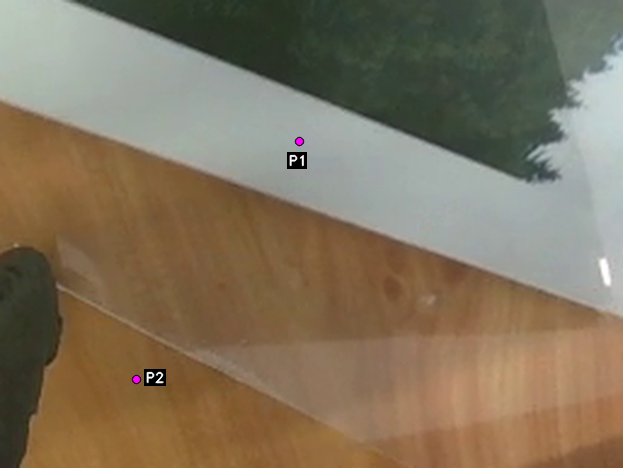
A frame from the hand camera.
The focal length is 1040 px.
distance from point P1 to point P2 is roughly 4.4 cm
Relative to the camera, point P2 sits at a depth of 16.5 cm.
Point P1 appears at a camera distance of 15.7 cm.
